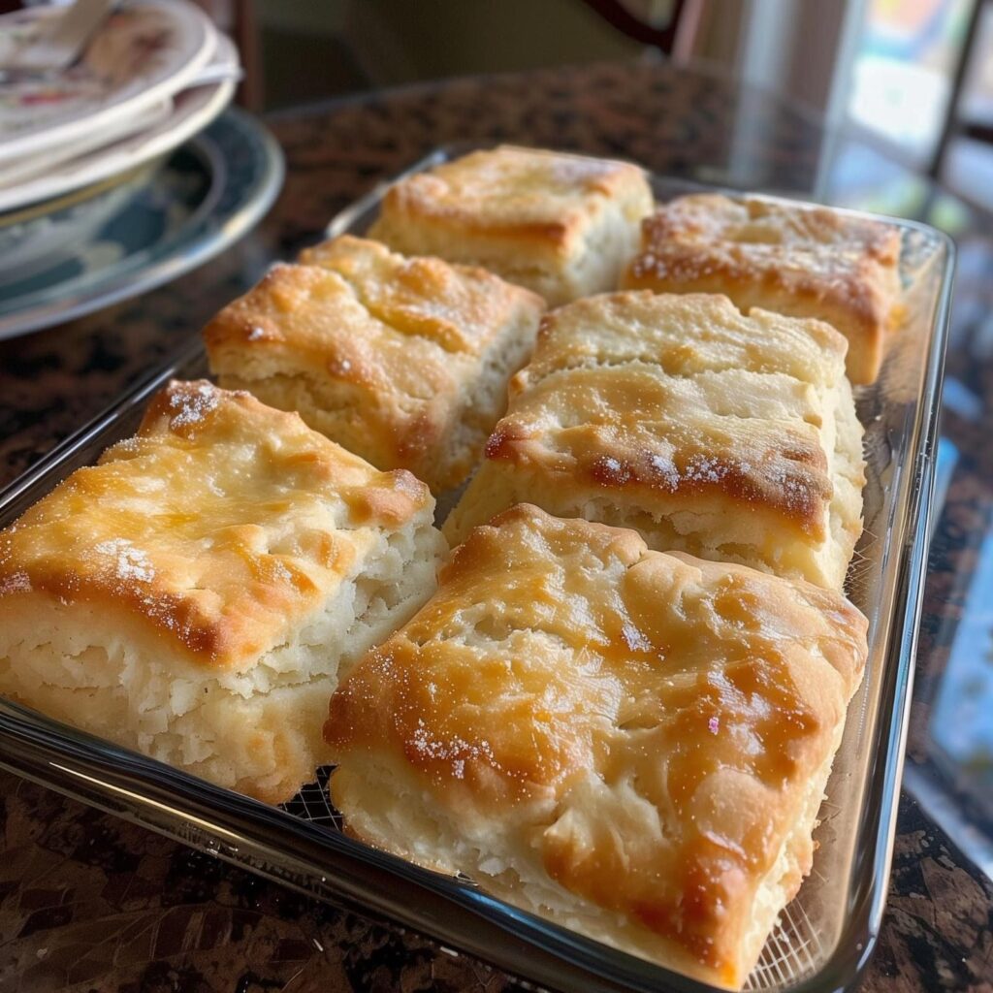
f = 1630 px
1. Quick one: depth of the square biscuit at (684, 434)? Round it.
33 cm
2. the depth at the surface at (311, 850)? Round it.
25 cm
3. What's the depth to the golden brown biscuit top at (619, 712)? Round it.
27 cm
4. Is the separation between the surface at (544, 428) and the camera under 20 cm?
no
5. Range to the surface at (527, 612)? Round it.
29 cm
6. What's the distance to the surface at (83, 347) from the camera position? Round it.
44 cm
7. Can you estimate how far the golden brown biscuit top at (619, 712) is from the square biscuit at (684, 434)? Round it.
7 cm
